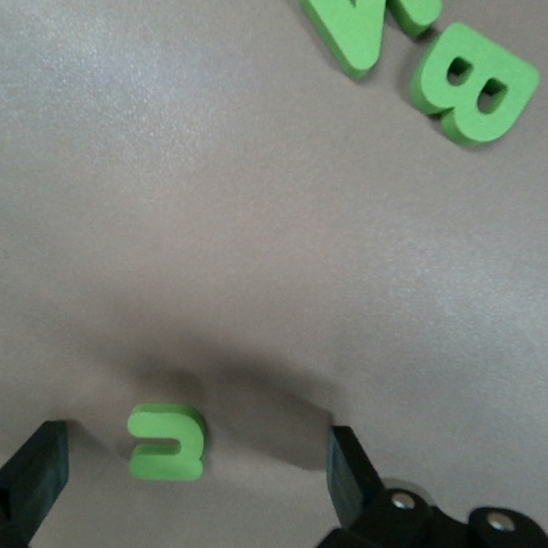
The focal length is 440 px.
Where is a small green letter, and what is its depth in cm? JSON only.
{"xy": [467, 71], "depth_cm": 12.6}
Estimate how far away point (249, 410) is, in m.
0.146
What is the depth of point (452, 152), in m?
0.134
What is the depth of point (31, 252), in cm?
13.9
